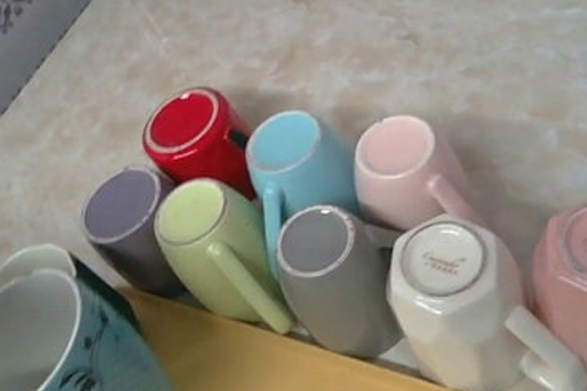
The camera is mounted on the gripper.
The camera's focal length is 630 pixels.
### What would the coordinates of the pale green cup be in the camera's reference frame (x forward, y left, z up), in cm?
42.5, 5.9, -2.0

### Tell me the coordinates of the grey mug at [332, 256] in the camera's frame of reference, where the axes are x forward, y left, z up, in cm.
37.7, -2.2, -3.4

